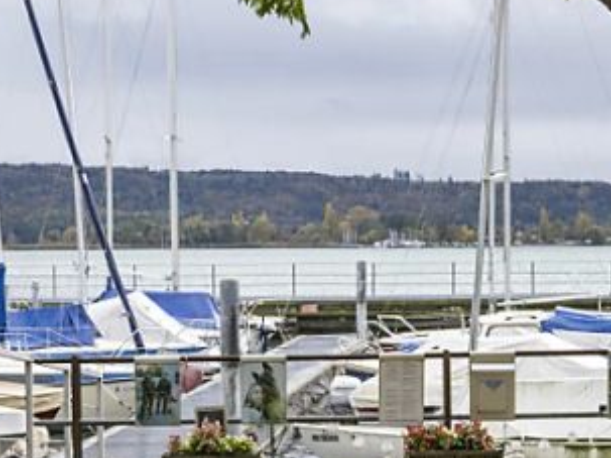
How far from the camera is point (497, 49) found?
35.8 meters

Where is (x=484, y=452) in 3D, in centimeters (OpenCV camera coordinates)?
(129, 161, 1326)

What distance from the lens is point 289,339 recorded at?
5506 centimetres

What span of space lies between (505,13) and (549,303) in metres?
23.4

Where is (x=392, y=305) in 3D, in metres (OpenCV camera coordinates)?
(2.85, 2.52, 61.03)

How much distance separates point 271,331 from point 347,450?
26.8 m

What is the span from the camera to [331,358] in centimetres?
1508

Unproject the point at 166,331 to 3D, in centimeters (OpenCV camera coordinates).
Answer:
(-304, 226, 4102)

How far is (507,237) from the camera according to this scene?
133ft

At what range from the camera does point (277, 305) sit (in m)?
61.5

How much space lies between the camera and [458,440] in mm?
13370

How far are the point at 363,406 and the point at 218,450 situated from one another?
61.1 ft

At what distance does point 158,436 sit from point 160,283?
149 feet

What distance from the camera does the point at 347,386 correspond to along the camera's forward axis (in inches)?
1441

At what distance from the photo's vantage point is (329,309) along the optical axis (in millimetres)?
61161

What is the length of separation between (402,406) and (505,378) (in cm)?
84

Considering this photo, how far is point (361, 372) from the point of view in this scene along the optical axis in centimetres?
4058
